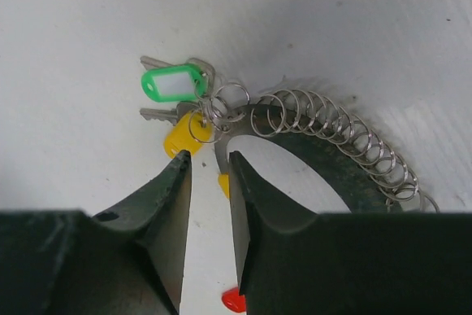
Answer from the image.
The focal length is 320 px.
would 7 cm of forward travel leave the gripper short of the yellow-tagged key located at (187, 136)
Nope.
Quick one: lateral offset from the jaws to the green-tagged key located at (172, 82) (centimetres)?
Left by 2.4 cm.
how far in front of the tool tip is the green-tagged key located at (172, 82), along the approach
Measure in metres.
0.064 m.
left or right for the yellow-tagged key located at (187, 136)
Left.
